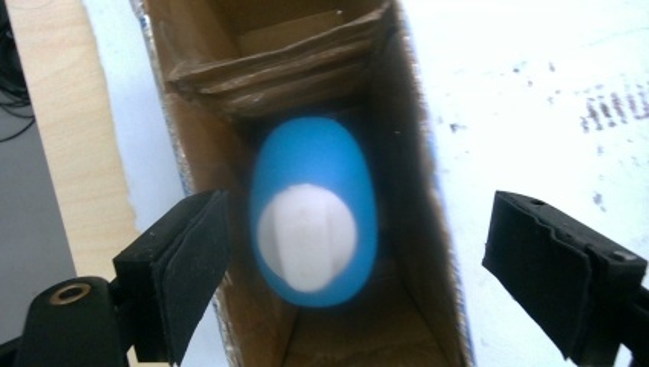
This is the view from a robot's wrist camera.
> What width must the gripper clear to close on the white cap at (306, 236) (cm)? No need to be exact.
3
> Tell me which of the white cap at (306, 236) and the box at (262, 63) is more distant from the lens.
box
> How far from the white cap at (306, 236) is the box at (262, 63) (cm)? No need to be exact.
9
